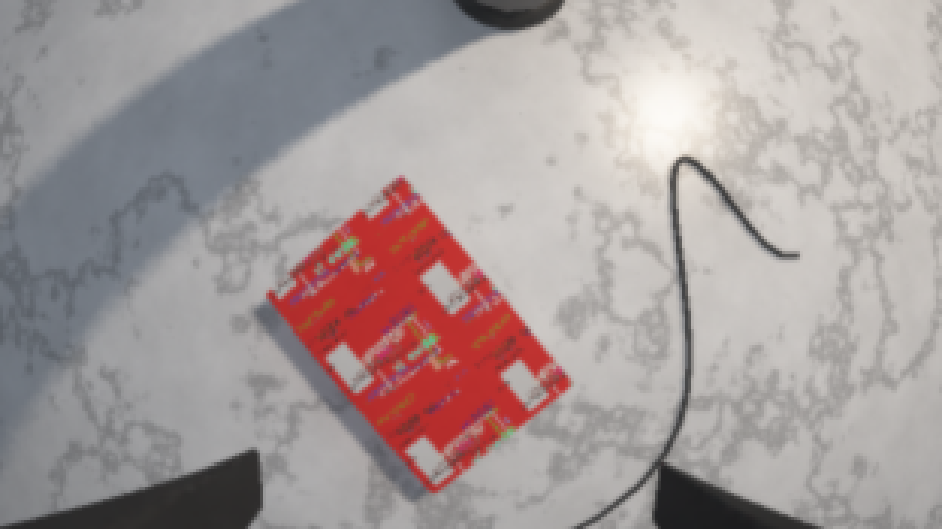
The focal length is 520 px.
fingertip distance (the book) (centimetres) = 20
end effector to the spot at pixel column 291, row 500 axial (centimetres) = 22
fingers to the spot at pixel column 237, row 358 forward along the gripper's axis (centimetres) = 22
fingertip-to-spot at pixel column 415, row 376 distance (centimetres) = 20
